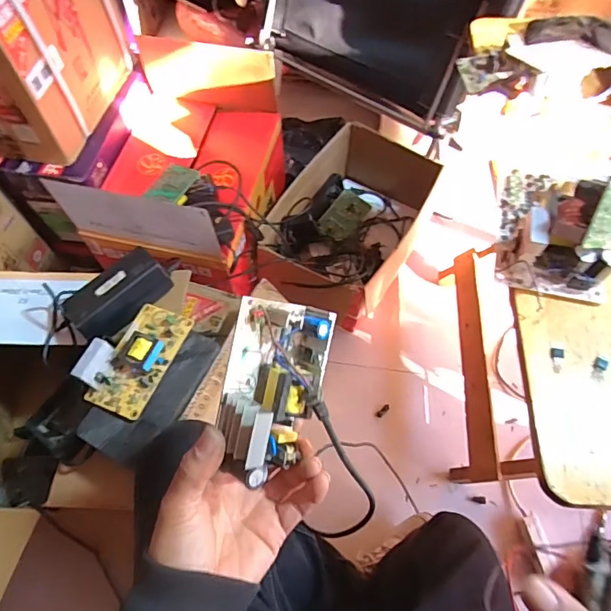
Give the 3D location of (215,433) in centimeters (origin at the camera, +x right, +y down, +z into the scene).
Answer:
(-5.9, 8.4, 31.0)

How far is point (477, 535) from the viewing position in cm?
68.6

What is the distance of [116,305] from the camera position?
0.697 meters

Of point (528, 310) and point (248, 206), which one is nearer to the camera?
point (528, 310)

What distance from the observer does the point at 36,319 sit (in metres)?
0.773

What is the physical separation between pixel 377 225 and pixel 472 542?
72.7cm

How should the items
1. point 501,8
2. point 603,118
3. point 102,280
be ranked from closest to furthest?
point 603,118
point 102,280
point 501,8

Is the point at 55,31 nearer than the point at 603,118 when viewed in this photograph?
No

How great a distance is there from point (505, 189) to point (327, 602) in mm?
590

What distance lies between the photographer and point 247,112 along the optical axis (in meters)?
0.977

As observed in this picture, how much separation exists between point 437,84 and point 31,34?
0.717m

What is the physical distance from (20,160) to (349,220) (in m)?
0.670

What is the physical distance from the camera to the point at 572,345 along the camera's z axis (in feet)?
1.489

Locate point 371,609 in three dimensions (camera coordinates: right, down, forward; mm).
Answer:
(93, 431, 674)

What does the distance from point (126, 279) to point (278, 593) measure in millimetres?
472

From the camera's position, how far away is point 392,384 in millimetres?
1005

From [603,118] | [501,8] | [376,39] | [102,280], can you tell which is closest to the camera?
[603,118]

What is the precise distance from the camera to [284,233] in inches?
39.49

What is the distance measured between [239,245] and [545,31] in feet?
1.851

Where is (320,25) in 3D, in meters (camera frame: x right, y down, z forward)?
(0.034, -0.612, 1.040)

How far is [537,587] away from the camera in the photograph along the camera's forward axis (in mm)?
270

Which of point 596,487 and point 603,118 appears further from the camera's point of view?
point 603,118

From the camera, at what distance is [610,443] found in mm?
411
